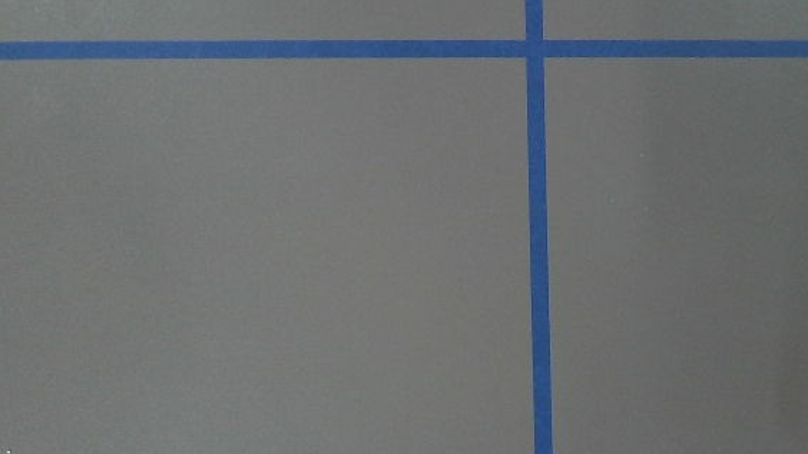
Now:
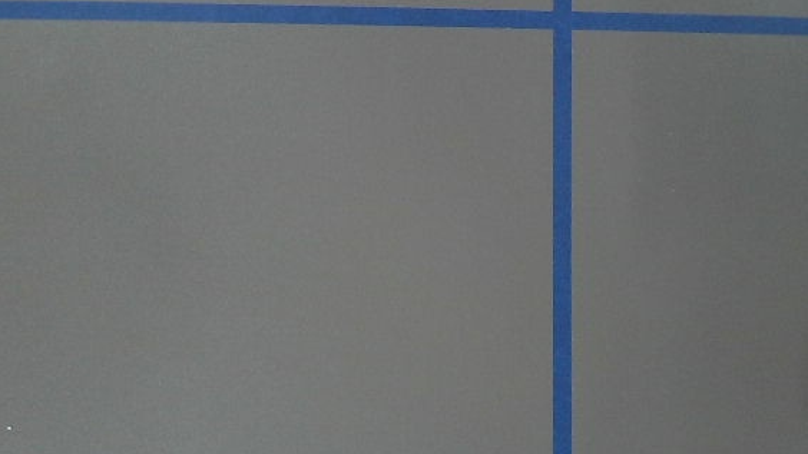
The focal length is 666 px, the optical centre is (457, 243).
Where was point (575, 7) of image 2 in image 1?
[546, 36]
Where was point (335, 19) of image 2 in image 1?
[317, 53]
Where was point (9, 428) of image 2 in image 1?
[8, 452]
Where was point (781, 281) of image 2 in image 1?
[753, 296]
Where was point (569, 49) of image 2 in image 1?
[541, 75]
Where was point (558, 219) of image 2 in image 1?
[534, 240]
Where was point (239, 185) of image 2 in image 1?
[227, 213]
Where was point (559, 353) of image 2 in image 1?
[538, 369]
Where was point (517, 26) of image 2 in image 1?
[492, 55]
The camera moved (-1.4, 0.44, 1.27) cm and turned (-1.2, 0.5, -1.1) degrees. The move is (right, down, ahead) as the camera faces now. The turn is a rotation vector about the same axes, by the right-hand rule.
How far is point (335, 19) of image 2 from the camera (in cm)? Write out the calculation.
Match in image 1: (317, 53)
Lens distortion: small
With the camera's turn undone = (317, 53) rotated by (1.2, -0.5, 1.1) degrees = (314, 35)
Disparity in x = 314 - 335 = -21 px
Pixels from centre = 314 - 457 = -143 px
Depth = (focal length · move right - pixels from centre · move ahead) / disparity = (666 · (-1.4) - (-143) · 1.27) / (-21) = (-932.4 - (-181.61)) / (-21) = -750.79 / (-21) = 35.8 cm
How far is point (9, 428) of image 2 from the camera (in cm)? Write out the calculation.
Match in image 1: (8, 452)
Lens distortion: small
With the camera's turn undone = (8, 452) rotated by (1.2, -0.5, 1.1) degrees = (-1, 429)
Disparity in x = -1 - 9 = -10 px
Pixels from centre = -1 - 457 = -458 px
Depth = (focal length · move right - pixels from centre · move ahead) / disparity = (666 · (-1.4) - (-458) · 1.27) / (-10) = (-932.4 - (-581.66)) / (-10) = -350.74 / (-10) = 35.1 cm
